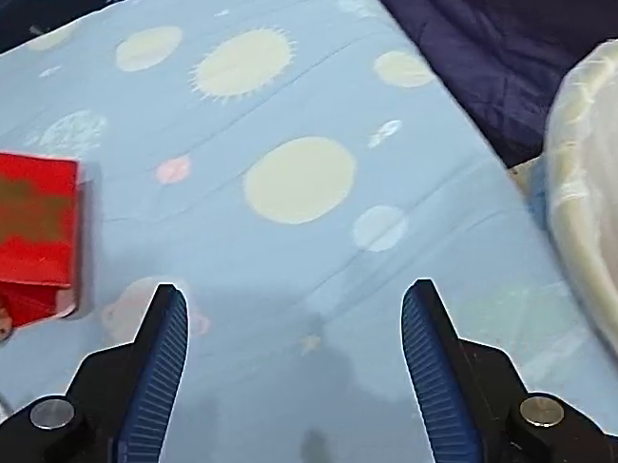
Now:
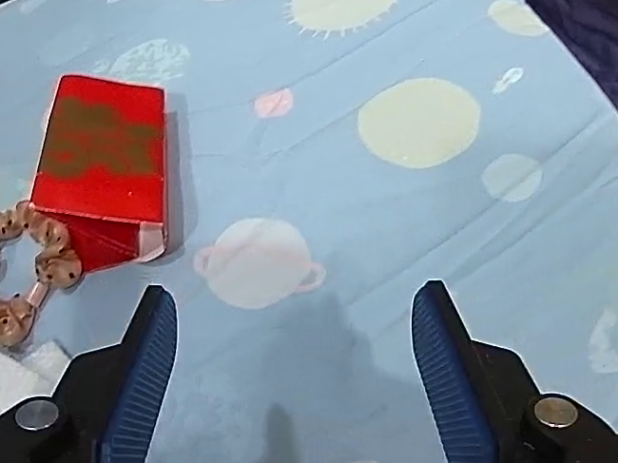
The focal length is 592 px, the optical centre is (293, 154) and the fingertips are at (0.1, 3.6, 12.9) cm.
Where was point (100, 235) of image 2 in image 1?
[22, 296]
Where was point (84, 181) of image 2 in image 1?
[4, 250]
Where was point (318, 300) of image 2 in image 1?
[202, 348]
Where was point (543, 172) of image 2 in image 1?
[409, 221]
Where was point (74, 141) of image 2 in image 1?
out of view
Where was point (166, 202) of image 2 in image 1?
[76, 265]
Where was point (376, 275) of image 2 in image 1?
[253, 323]
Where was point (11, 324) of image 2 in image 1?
out of view
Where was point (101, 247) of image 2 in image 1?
[25, 306]
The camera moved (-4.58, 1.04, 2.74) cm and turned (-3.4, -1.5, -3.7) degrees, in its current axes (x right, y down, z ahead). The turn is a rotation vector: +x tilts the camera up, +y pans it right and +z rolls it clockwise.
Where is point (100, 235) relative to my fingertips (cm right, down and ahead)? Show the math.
In image 1: (22, 296)
Lens distortion: too large to triangulate
Estimated depth ≈ 22.9 cm
Right of the camera ≈ -7.8 cm
Down from the camera ≈ 3.3 cm
From the fingertips = (right, down, depth) - fingertips = (-7.8, 3.3, 22.9) - (0.1, 3.6, 12.9) = (-7.9, -0.3, 10.0) cm
Would the fingertips close on that exact spot? no
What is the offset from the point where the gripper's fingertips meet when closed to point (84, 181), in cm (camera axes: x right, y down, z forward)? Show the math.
In image 1: (4, 250)
Lens distortion: too large to triangulate
Estimated depth ≈ 22.9 cm
Right of the camera ≈ -8.5 cm
Down from the camera ≈ 1.1 cm
From the fingertips = (right, down, depth) - fingertips = (-8.5, 1.1, 22.9) - (0.1, 3.6, 12.9) = (-8.6, -2.5, 10.0) cm
Would the fingertips close on that exact spot? no
